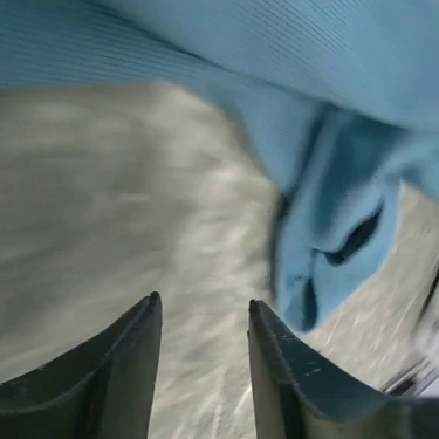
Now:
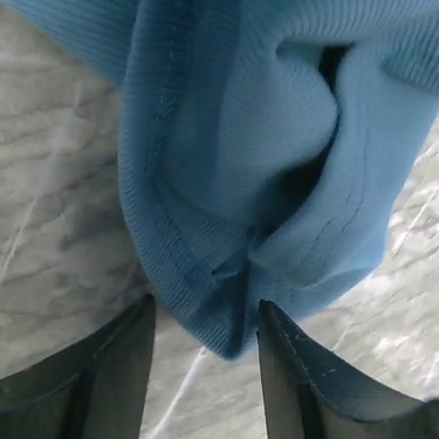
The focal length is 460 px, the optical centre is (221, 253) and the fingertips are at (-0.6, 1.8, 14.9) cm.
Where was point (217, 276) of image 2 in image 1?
[297, 282]
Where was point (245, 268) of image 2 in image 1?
[310, 277]
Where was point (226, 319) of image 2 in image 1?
[302, 307]
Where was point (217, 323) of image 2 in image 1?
[297, 310]
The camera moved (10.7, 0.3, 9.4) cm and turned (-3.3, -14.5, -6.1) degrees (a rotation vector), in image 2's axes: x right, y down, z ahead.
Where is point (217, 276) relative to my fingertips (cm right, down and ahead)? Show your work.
In image 1: (297, 282)
Lens distortion: small
Corrected for the turn = (297, 282) rotated by (3.3, 14.5, 6.1) degrees = (422, 272)
Shift in x = 422 - 217 = 205 px
Pixels from centre = 422 - 221 = 201 px
Depth = (focal length × move right - pixels from centre × move ahead) / shift = (460 × 10.7 - 201 × 9.4) / 205 = (4922 - 1889.4) / 205 = 3032.6 / 205 = 14.8 cm
Right of the camera = (x - centre x) × depth / focal length = (217 - 221) × 14.8 / 460 = -0.1 cm
Down from the camera = (y - centre y) × depth / focal length = (276 - 253) × 14.8 / 460 = 0.7 cm
Offset = (right, down, depth) - fingertips = (-0.1, 0.7, 14.8) - (-0.6, 1.8, 14.9) = (0.5, -1.1, -0.1) cm
Between the fingers? maybe
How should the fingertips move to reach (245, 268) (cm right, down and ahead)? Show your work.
In image 1: (310, 277)
Lens distortion: small
Corrected for the turn = (310, 277) rotated by (3.3, 14.5, 6.1) degrees = (437, 268)
Shift in x = 437 - 245 = 192 px
Pixels from centre = 437 - 221 = 216 px
Depth = (focal length × move right - pixels from centre × move ahead) / shift = (460 × 10.7 - 216 × 9.4) / 192 = (4922 - 2030.4) / 192 = 2891.6 / 192 = 15.1 cm
Right of the camera = (x - centre x) × depth / focal length = (245 - 221) × 15.1 / 460 = 0.8 cm
Down from the camera = (y - centre y) × depth / focal length = (268 - 253) × 15.1 / 460 = 0.5 cm
Offset = (right, down, depth) - fingertips = (0.8, 0.5, 15.1) - (-0.6, 1.8, 14.9) = (1.4, -1.3, 0.2) cm
Between the fingers? maybe
